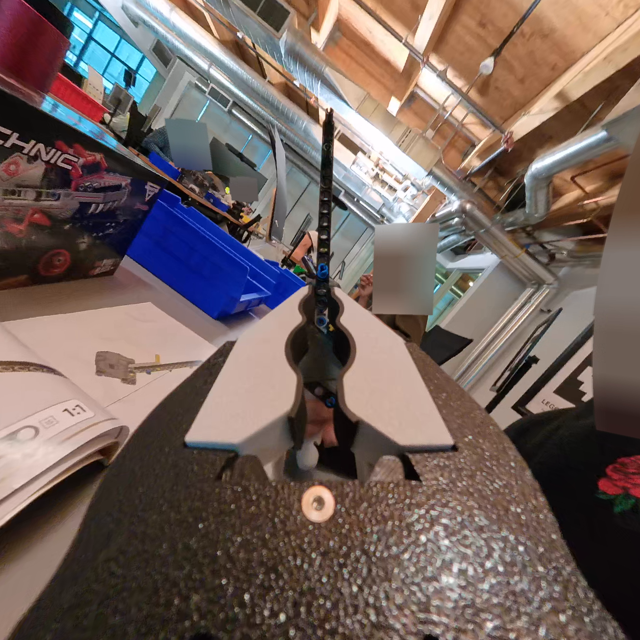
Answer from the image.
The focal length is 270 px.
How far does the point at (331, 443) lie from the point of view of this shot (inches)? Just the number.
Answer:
10
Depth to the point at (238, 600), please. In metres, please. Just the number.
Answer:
0.04
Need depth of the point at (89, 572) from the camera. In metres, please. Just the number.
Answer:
0.04
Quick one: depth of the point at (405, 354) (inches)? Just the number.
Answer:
4
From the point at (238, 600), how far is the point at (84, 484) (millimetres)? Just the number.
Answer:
160
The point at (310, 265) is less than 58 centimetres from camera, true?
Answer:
no
